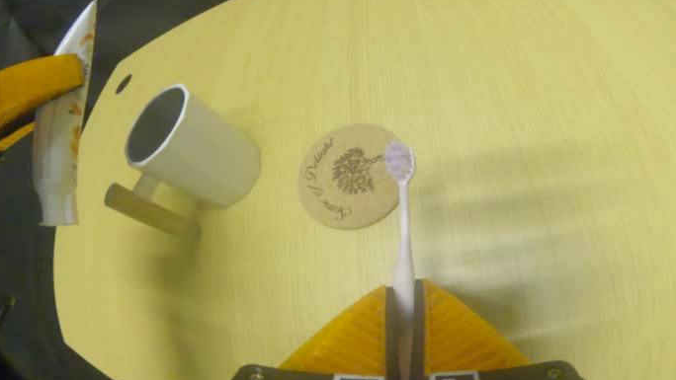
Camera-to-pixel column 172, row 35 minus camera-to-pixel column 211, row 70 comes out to 17.7cm.
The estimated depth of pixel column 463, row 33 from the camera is 27.8cm.
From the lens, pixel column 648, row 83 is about 17.3cm away.
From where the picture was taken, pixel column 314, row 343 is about 10.1cm away.
